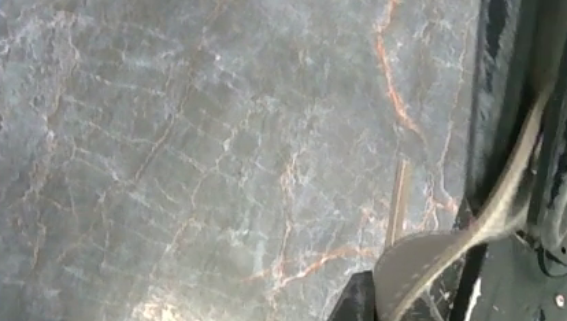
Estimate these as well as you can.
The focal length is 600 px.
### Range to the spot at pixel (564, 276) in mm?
435 mm.

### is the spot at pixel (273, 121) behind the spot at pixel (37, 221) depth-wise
Yes.

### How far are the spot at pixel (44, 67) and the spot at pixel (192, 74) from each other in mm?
74 mm.

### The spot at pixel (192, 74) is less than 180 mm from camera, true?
No.

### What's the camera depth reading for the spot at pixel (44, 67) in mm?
325 mm.

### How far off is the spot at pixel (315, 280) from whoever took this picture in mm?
348 mm.

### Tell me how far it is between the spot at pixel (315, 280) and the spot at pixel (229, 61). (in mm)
141 mm.

